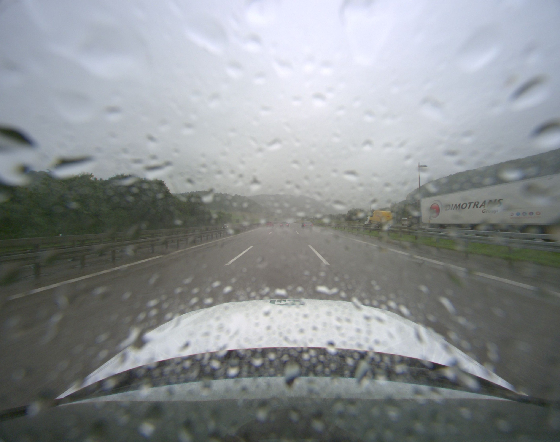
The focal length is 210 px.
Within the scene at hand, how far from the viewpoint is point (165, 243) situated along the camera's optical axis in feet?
42.4

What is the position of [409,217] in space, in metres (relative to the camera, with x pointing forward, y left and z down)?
(26.63, -15.90, -0.35)

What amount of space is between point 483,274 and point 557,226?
1230 centimetres

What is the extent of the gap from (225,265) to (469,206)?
2102 centimetres

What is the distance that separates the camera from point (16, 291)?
4.80 meters

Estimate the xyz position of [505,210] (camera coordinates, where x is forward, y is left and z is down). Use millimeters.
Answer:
(14932, -15796, -621)

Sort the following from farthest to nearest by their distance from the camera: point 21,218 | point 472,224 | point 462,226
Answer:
point 21,218 → point 462,226 → point 472,224

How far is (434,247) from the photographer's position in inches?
454

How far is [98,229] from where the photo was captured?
3335cm

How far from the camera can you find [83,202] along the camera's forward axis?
31529 mm

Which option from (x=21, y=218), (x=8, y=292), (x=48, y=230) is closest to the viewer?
(x=8, y=292)

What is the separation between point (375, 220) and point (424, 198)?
13.6 meters

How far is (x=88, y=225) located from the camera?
103 feet

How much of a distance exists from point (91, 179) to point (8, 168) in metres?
8.13

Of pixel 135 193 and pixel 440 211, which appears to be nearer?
pixel 440 211

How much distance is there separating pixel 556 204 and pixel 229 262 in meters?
18.4

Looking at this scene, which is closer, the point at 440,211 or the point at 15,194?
the point at 440,211

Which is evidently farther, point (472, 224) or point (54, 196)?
point (54, 196)

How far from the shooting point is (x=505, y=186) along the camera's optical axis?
49.2 feet

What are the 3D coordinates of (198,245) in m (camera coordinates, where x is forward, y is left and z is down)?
(13.51, 5.51, 1.67)

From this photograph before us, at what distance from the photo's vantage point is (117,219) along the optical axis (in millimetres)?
37220

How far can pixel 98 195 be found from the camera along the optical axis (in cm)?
3277

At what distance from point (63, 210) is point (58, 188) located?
3.24m
